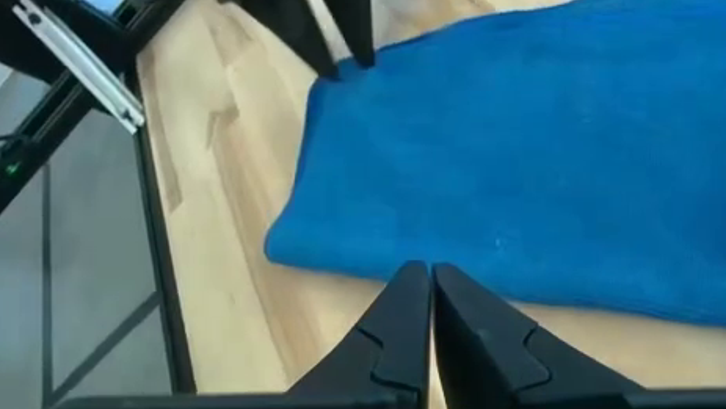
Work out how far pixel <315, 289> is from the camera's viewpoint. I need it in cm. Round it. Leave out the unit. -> 29
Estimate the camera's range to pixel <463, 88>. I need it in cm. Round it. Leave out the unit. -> 27
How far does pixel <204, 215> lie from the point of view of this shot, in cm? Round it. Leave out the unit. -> 38
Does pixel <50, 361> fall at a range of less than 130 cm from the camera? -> Nope.
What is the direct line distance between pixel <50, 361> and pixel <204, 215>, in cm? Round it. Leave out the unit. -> 216
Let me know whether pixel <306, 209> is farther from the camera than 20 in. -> Nope.
